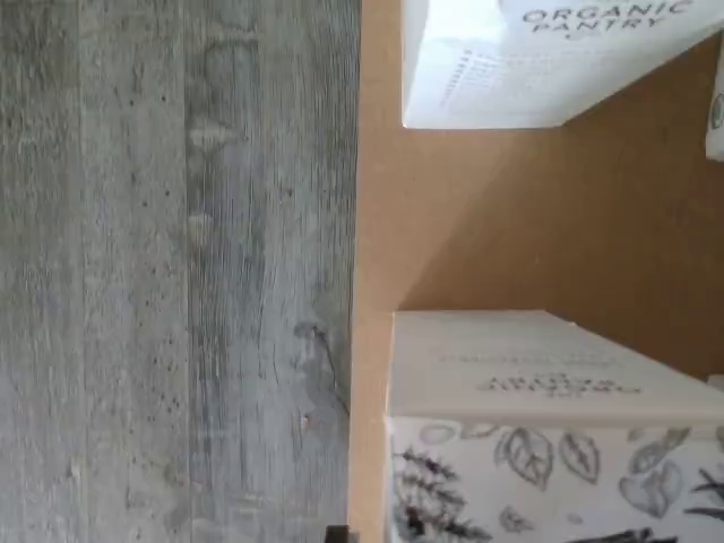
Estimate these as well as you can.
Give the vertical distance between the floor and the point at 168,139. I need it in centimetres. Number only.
0.0
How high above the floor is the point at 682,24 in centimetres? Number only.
23.0
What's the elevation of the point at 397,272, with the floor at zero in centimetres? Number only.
7.1
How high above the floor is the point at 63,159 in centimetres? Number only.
0.0
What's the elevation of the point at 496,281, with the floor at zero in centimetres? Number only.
7.4
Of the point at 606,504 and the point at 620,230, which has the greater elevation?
point at 606,504
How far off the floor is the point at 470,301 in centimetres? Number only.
7.3
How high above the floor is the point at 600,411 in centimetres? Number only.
25.4
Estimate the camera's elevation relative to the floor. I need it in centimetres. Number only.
36.5
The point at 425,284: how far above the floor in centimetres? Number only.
7.2
